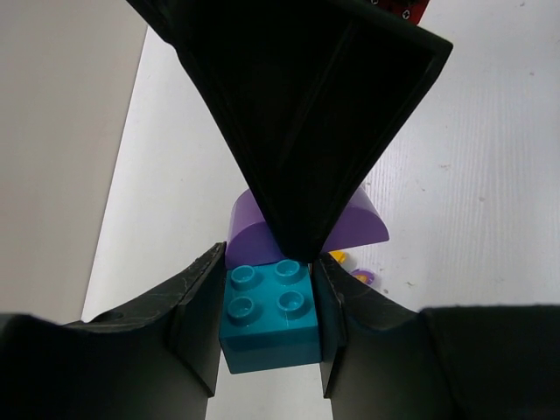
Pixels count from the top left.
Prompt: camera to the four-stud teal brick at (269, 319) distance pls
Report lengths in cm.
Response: 10.8 centimeters.

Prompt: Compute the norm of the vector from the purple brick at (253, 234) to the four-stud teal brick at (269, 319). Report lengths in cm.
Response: 3.1 centimeters.

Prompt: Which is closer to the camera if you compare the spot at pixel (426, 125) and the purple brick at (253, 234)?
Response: The purple brick at (253, 234).

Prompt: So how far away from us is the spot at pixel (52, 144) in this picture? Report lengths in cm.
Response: 52.0 centimeters.

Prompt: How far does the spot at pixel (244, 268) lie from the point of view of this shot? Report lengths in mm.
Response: 124 millimeters.

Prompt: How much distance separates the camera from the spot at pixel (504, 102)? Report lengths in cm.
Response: 37.7 centimeters.

